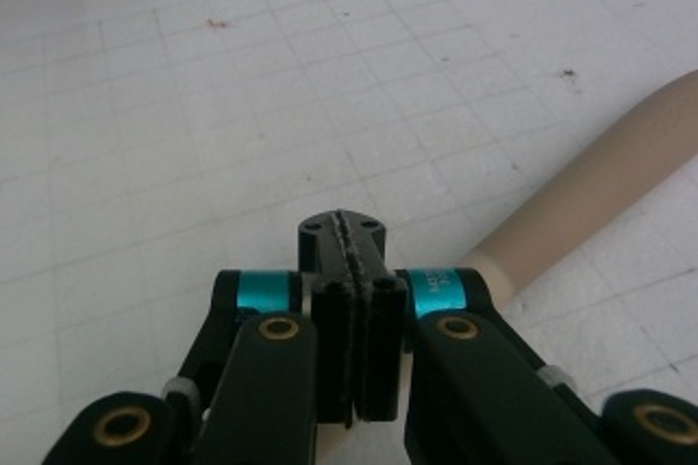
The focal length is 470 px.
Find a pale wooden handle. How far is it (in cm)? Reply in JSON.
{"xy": [683, 114], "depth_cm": 13.6}
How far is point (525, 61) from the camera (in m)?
0.174
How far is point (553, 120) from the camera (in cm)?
15.7
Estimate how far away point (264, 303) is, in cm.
7.5
